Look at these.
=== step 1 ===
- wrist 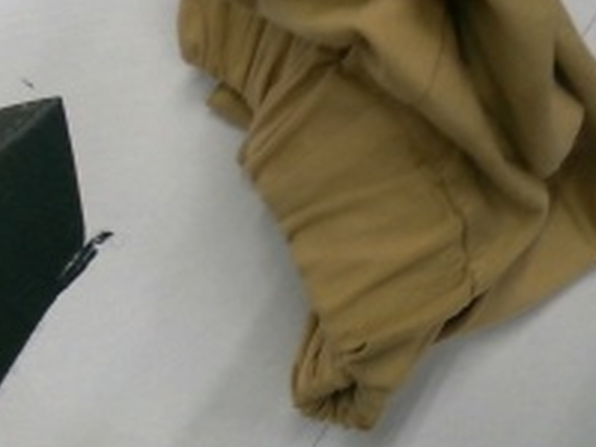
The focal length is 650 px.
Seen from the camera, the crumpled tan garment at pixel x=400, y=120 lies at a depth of 137 mm.
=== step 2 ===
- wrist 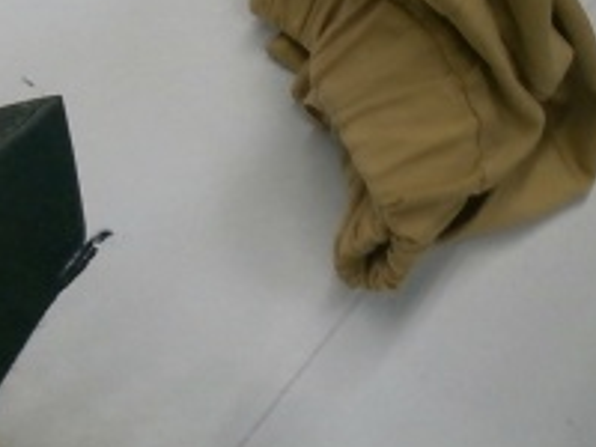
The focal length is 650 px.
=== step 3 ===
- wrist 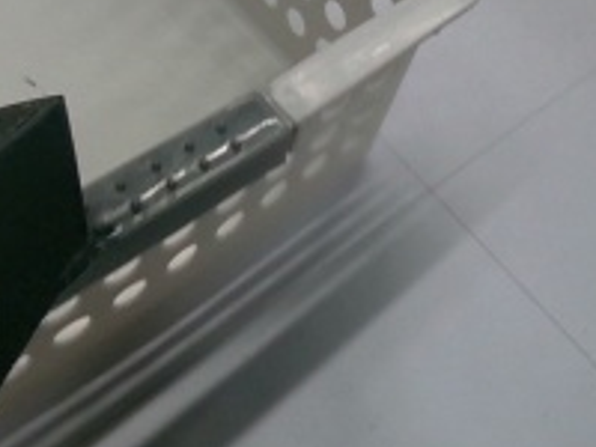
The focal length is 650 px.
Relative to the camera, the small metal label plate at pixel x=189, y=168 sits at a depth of 105 mm.
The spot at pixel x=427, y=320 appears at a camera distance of 186 mm.
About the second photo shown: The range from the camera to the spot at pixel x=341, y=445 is 195 mm.
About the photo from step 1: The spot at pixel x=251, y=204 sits 199 mm from the camera.
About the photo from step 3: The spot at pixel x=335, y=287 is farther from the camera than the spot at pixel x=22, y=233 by 110 mm.
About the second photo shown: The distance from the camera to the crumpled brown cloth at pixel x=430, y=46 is 178 mm.
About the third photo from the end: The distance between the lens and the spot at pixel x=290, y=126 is 147 mm.
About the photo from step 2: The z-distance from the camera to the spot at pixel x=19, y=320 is 78 mm.
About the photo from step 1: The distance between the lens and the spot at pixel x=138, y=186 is 200 mm.
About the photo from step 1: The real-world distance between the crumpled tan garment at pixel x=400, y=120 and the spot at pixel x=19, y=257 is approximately 84 mm.
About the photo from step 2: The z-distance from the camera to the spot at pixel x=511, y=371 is 207 mm.
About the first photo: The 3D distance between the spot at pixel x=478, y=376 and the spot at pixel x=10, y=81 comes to 170 mm.
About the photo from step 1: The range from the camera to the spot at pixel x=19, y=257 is 78 mm.
